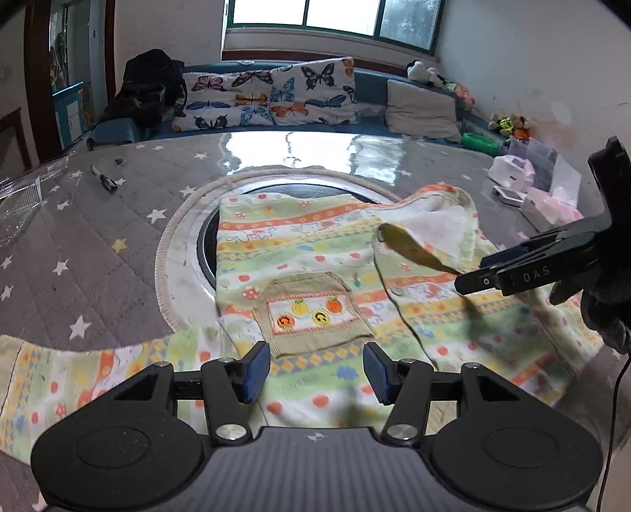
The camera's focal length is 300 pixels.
distance from camera to the point at 396,187:
0.42 m
distance from the point at 490,78 to the knitted chest pocket at 312,310:
2.72 m
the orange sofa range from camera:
orange sofa not visible
